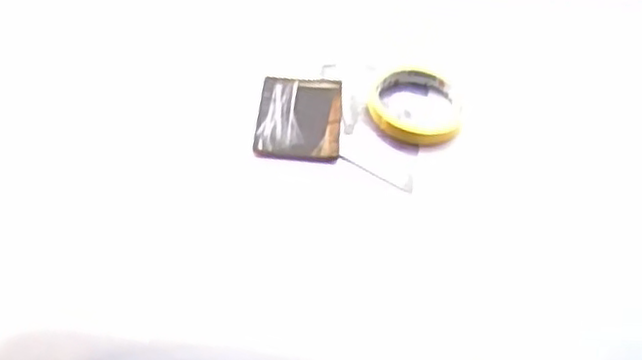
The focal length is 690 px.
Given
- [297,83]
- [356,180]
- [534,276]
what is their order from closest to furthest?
[534,276] → [356,180] → [297,83]

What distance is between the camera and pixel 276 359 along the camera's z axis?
1.593ft

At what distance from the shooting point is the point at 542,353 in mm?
508

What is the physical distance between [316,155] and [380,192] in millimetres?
64

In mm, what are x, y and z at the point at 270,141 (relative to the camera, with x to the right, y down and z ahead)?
(-44, -34, 604)

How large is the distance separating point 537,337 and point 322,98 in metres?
0.28

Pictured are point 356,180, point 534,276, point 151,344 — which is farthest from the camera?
point 356,180

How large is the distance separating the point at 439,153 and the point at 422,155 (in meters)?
0.02

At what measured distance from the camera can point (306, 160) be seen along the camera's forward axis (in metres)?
0.60

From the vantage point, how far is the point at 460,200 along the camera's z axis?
0.58 m

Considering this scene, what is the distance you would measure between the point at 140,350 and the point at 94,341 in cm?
3.2

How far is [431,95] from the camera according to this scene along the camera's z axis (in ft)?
2.20

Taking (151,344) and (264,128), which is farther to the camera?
(264,128)

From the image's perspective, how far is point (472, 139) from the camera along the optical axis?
633mm

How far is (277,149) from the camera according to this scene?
23.68 inches

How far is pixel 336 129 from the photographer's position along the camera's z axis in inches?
24.56

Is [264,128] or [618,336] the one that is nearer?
[618,336]

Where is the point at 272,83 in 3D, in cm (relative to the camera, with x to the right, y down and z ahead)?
(-4.6, -9.1, 65.3)

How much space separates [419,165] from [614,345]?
212mm

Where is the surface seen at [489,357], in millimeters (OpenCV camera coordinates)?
(123, 130, 507)

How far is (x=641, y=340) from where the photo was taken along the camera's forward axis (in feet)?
1.68

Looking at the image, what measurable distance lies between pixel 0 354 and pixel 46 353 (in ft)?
0.10
